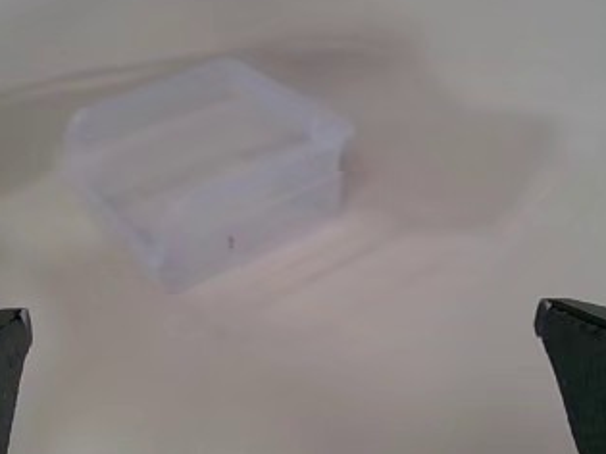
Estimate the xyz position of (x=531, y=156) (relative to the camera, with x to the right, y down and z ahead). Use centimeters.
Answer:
(10.8, -3.3, 37.7)

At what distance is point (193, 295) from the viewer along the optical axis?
0.305m

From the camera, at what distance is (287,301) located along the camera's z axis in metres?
0.300

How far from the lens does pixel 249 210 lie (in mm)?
311

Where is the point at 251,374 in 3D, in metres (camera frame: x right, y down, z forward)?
(-0.019, 0.052, 0.267)

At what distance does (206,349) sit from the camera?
27.9 cm

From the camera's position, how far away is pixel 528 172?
14.41 inches

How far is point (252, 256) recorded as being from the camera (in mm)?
322

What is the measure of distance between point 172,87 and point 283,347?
0.552 feet

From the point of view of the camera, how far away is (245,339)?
0.283 meters

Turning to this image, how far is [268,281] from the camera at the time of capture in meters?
0.310

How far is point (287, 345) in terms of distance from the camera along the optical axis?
0.279 meters

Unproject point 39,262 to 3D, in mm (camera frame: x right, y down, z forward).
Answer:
(-115, 15, 322)
